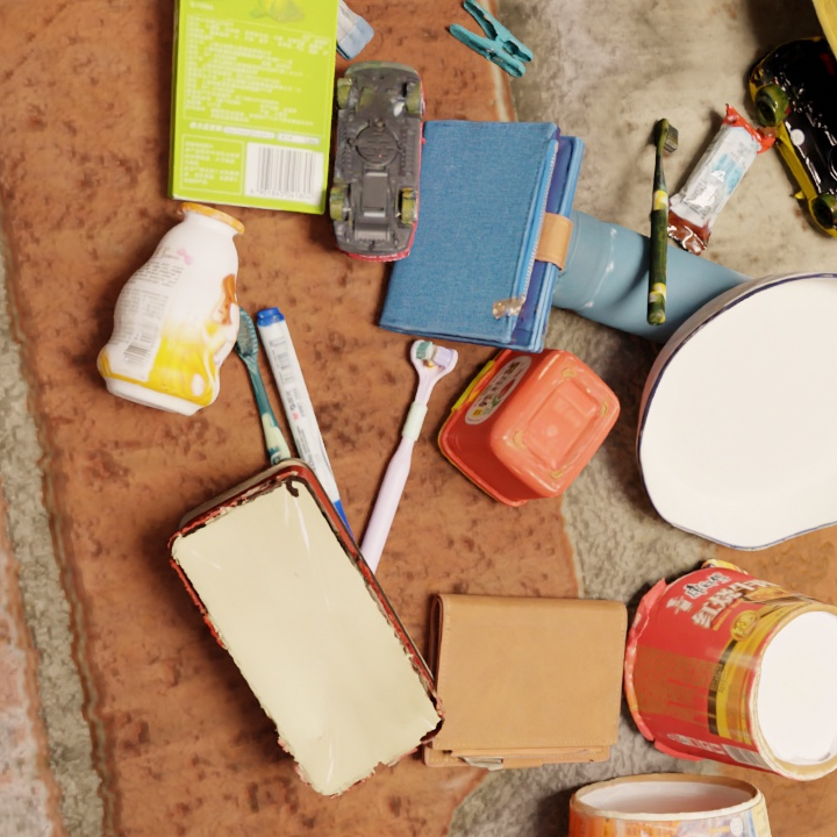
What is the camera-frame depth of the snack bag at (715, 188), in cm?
73.0
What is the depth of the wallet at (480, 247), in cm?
63.0
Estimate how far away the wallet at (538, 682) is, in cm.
67.3
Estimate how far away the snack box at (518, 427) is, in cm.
64.8
